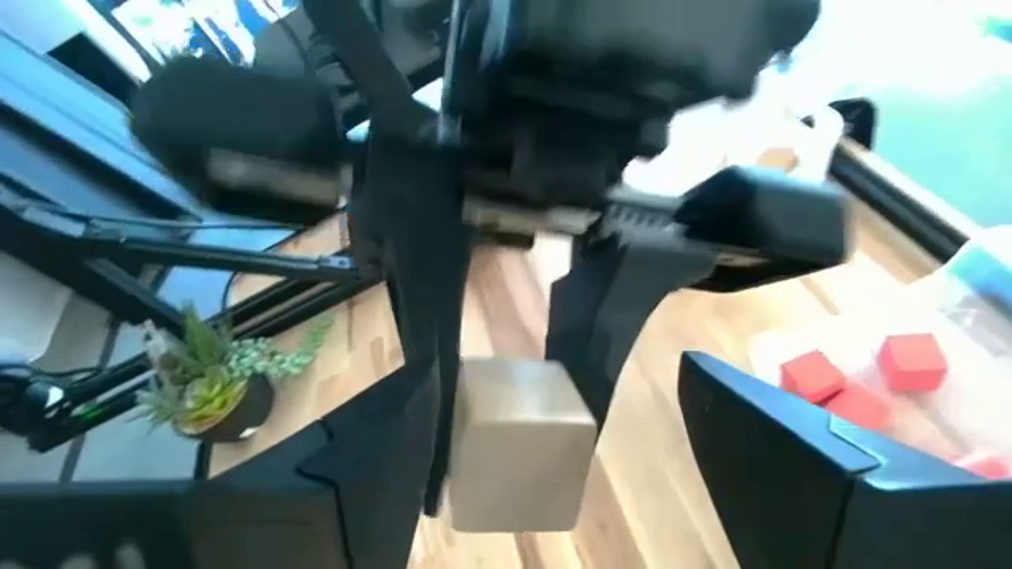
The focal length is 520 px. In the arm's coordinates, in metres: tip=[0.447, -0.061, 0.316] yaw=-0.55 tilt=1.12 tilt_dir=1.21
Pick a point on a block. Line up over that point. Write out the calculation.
Block: pixel (514, 443)
Where the gripper would land: (590, 417)
Gap right in the picture ≈ -0.018 m
Gap up in the picture ≈ -0.005 m
Picture right, in the arm's axes = (cos(yaw), sin(yaw)) = (cos(-0.55), sin(-0.55)) = (0.853, -0.523)
Picture up, in the arm's axes = (-sin(yaw), cos(yaw)) = (0.523, 0.853)
Move = gap right × picture right + gap up × picture up = -0.018 × (0.853, -0.523) + (-0.005) × (0.523, 0.853) = (-0.018, 0.005) m
Goal = tip + move = (0.447, -0.061) + (-0.018, 0.005) = (0.429, -0.056) m
Length of the move = √((-0.018)² + 0.005²) = 0.019 m
Already lined up (within 0.02 m)? 0.019 < 0.02, so yes
